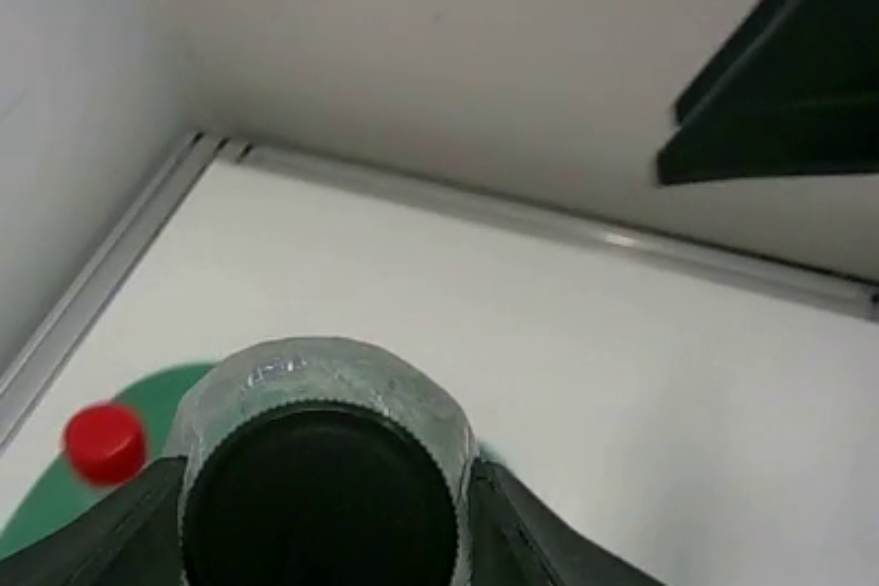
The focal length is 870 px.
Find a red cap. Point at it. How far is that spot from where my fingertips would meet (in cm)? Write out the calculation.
Where the fingertips would meet: at (324, 480), depth ≈ 14.9 cm
Red cap: at (105, 447), depth ≈ 33.4 cm
Ahead = object depth - fingertip depth = 33.4 - 14.9 = 18.5 cm
Right of the fingertips ≈ -9.2 cm
Down from the fingertips ≈ 1.0 cm
Straight-line distance = √(ahead² + right² + down²) = √(18.5² + (-9.2)² + 1.0²) = 20.7 cm
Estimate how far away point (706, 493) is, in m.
0.63
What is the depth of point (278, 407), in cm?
12.4
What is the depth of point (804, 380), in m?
0.68
